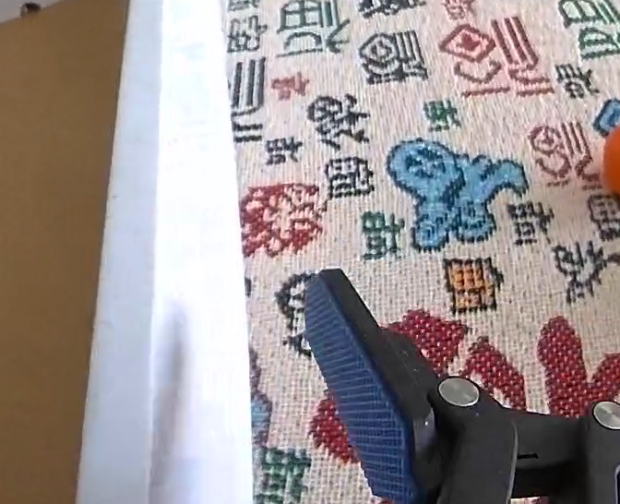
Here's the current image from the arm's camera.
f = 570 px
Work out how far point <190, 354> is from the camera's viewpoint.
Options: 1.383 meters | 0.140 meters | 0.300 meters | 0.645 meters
0.140 meters
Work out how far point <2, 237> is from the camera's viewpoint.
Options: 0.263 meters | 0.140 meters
0.263 meters
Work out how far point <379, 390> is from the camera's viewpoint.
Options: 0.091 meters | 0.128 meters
0.091 meters
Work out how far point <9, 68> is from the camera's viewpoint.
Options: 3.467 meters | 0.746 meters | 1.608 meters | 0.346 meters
0.346 meters
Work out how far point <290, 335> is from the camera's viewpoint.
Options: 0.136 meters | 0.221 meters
0.221 meters
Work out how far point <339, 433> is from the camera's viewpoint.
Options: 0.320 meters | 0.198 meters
0.198 meters
